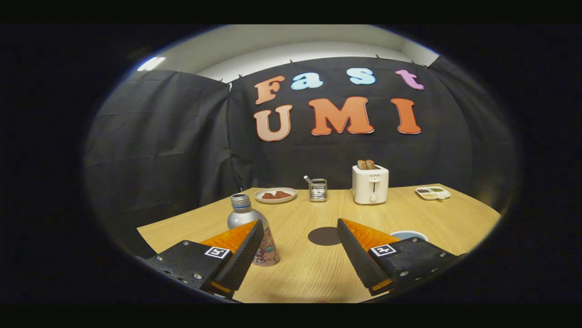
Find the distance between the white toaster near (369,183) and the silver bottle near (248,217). ~0.431 m
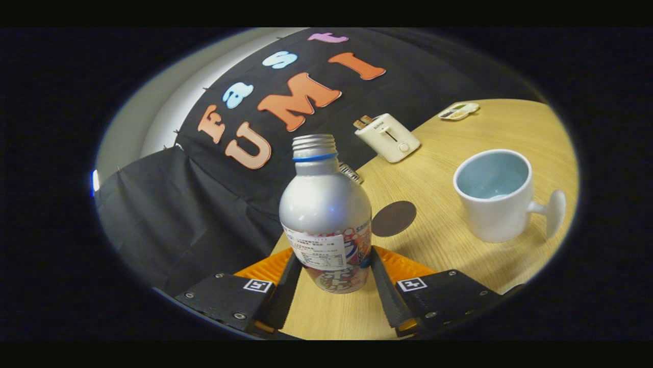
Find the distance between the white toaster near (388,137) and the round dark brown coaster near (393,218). ~0.273 m
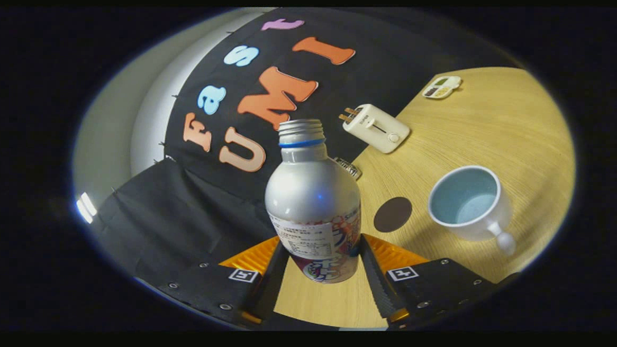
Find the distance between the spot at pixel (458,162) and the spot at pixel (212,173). ~1.353 m
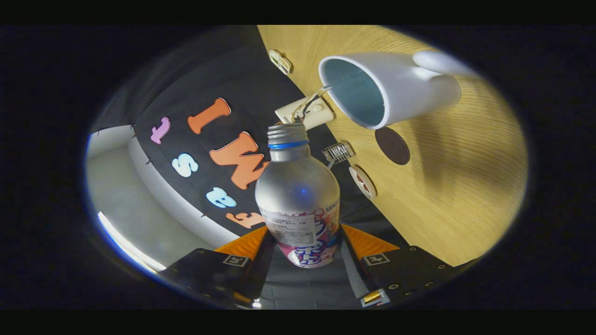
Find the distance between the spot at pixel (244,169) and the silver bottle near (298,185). ~0.883 m
